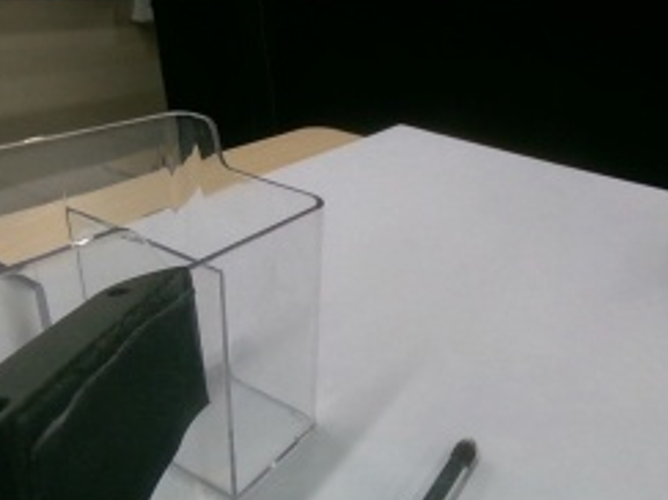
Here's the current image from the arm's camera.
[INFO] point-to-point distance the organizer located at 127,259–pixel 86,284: 9 millimeters
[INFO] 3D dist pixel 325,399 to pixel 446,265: 124 millimeters
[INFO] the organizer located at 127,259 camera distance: 116 millimeters
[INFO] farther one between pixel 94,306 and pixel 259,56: Pixel 259,56
